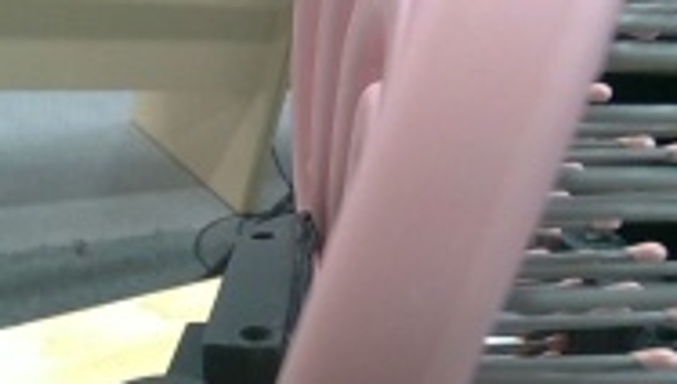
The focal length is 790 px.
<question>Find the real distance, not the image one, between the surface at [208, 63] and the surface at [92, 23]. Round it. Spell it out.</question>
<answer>one foot</answer>
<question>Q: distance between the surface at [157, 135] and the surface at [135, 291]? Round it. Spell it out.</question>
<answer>two feet</answer>
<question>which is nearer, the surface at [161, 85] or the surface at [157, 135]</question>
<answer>the surface at [161, 85]</answer>
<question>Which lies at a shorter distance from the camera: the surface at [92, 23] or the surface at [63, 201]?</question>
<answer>the surface at [92, 23]</answer>
